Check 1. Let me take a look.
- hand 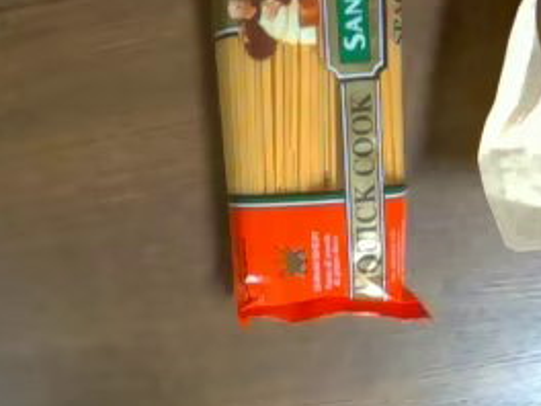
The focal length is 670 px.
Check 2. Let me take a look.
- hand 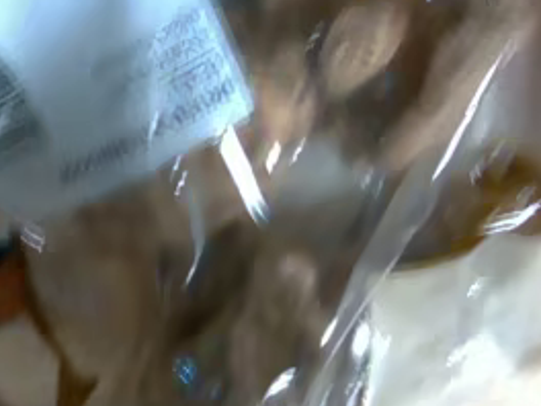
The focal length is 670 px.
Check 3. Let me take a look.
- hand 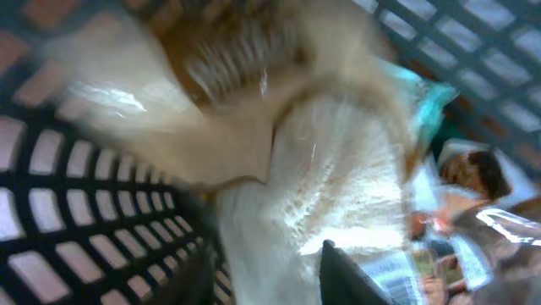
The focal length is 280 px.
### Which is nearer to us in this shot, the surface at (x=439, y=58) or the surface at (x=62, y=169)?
surface at (x=62, y=169)

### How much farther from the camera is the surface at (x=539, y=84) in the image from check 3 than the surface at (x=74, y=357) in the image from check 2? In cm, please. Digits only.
7.0

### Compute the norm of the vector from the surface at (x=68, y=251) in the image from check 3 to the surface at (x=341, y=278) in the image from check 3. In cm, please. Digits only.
14.6

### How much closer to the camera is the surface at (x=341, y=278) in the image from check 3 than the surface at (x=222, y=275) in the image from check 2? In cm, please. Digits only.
4.6

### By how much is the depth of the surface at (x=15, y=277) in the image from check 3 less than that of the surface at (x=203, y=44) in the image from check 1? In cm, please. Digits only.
22.0

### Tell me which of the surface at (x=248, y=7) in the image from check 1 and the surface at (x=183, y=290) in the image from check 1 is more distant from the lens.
surface at (x=183, y=290) in the image from check 1

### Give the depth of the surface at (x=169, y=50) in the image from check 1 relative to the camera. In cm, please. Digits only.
33.4

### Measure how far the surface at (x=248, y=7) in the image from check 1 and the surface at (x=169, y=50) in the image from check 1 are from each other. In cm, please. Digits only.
5.4

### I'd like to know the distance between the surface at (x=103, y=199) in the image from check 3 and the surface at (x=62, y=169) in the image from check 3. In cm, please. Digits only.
3.2

